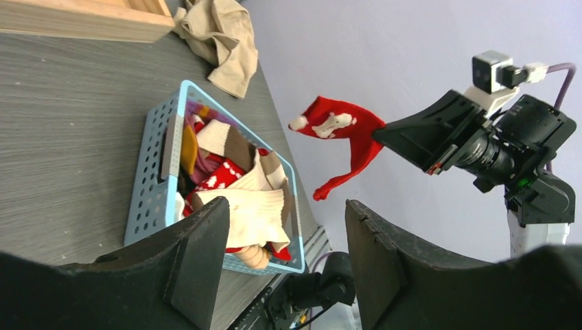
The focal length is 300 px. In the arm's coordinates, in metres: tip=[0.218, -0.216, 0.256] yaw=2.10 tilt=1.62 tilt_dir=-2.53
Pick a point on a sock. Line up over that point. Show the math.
Sock: at (334, 119)
Going straight down, the gripper lands at: (24, 297)
Gap right in the image ≈ 0.106 m
Gap up in the image ≈ 0.197 m
Image right, in the arm's axes = (cos(yaw), sin(yaw)) = (cos(2.10), sin(2.10)) = (-0.505, 0.863)
Image up, in the arm's axes = (-sin(yaw), cos(yaw)) = (-0.863, -0.505)
Move = gap right × image right + gap up × image up = 0.106 × (-0.505, 0.863) + 0.197 × (-0.863, -0.505) = (-0.224, -0.008) m
New position = tip + move = (0.218, -0.216) + (-0.224, -0.008) = (-0.006, -0.224) m
Length of the move = √((-0.224)² + (-0.008)²) = 0.224 m
Lined up before the move (within 0.02 m)? 0.224 ≥ 0.02, so no
